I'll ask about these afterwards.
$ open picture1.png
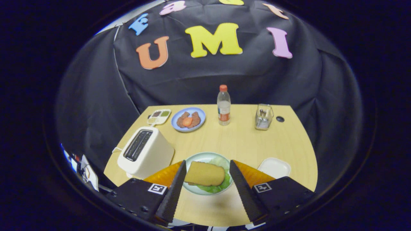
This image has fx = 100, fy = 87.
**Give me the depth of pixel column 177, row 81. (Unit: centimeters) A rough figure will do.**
73

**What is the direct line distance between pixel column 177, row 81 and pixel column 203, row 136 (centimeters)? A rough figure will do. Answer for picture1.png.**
53

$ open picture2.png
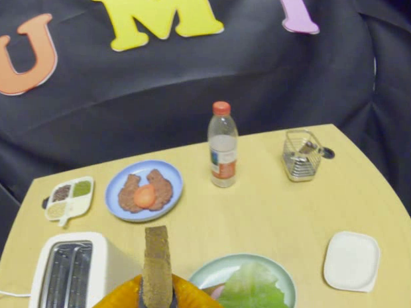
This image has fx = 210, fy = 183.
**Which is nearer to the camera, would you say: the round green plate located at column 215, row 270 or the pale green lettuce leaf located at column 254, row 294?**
pale green lettuce leaf

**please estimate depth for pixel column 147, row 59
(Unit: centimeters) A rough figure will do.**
60

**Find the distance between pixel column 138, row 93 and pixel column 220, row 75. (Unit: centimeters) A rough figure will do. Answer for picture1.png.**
76

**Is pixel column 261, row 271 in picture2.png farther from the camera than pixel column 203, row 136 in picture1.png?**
no

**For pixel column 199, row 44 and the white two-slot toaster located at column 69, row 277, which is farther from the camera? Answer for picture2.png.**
pixel column 199, row 44

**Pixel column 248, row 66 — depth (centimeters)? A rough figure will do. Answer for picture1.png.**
59

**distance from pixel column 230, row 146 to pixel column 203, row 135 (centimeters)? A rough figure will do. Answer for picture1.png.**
15

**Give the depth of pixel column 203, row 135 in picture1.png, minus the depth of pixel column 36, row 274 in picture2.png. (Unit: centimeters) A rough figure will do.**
32

